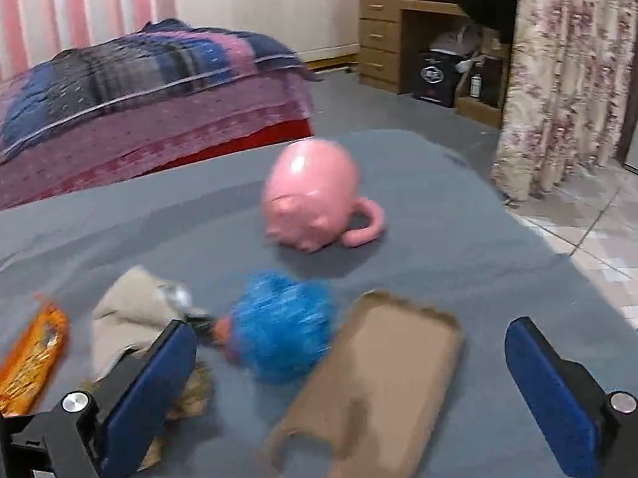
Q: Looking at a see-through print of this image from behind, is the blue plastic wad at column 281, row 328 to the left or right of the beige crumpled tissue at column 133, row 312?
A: Left.
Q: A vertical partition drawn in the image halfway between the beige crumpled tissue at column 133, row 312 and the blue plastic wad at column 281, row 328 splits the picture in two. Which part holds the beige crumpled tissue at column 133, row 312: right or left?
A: Left.
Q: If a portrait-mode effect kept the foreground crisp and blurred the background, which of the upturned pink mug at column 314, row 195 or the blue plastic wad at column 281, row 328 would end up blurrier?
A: The upturned pink mug.
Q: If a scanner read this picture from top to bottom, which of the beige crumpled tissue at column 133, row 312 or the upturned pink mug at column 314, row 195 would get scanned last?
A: The beige crumpled tissue.
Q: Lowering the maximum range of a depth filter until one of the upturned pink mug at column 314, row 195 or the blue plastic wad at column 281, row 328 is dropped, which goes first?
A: The upturned pink mug.
